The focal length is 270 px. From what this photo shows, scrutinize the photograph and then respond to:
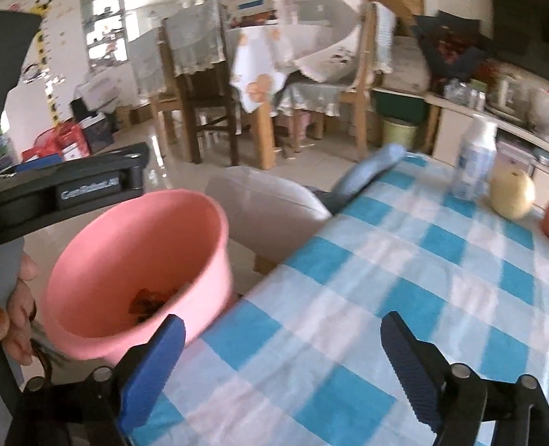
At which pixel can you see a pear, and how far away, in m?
(511, 192), 0.280 m

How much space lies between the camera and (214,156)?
170.2 cm

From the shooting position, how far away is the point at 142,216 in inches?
12.66

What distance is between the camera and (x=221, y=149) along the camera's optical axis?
1.78 metres

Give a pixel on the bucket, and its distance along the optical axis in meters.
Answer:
[142,270], 0.353 meters

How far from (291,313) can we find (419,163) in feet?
1.29

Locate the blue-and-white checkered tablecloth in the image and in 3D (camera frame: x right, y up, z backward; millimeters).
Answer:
(327,348), at (42, -99, -196)

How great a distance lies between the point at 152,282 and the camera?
0.37 meters

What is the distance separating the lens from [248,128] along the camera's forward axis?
1442 millimetres

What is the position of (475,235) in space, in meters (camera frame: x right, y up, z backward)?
(0.263, -0.011, -0.284)

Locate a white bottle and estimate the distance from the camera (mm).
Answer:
[474,159], 305 mm

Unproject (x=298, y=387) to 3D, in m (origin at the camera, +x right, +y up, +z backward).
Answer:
(0.017, -0.120, -0.171)

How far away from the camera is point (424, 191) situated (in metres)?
0.37

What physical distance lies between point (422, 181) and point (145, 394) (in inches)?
17.92

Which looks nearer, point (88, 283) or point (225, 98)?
point (88, 283)

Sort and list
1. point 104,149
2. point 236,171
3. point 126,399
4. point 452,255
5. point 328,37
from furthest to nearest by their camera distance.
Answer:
point 104,149
point 328,37
point 236,171
point 452,255
point 126,399

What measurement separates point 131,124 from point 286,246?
11.359 feet

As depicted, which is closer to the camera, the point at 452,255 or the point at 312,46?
the point at 452,255

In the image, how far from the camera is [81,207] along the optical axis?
9.2 cm

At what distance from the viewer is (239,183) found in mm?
412

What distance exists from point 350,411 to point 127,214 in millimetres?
326
